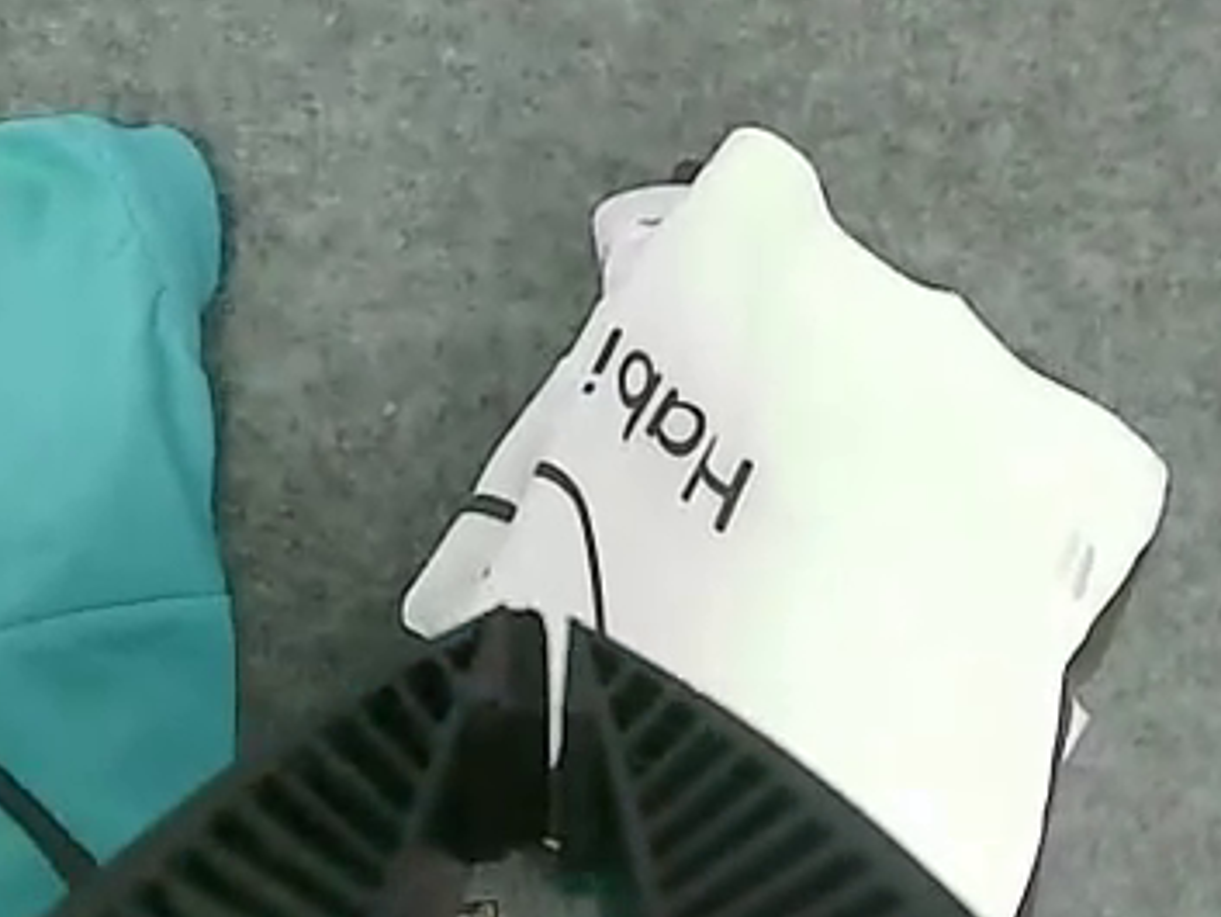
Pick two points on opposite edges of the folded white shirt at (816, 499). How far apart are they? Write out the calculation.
Actual size ≈ 13.9 cm
Edge pixels: (558, 365), (1089, 641)
Size in pixels = √((1089 - 558)² + (641 - 365)²) = 598 px
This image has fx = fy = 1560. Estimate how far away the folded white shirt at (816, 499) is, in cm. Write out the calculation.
Depth = focal length · actual size / size in pixels = 1560 · 13.9 / 598 = 36.3 cm
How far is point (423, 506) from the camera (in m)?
0.366
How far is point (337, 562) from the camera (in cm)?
35.5
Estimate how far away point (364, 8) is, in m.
0.409
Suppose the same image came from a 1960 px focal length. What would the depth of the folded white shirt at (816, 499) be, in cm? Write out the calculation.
Depth = focal length · actual size / size in pixels = 1960 · 13.9 / 598 = 45.6 cm
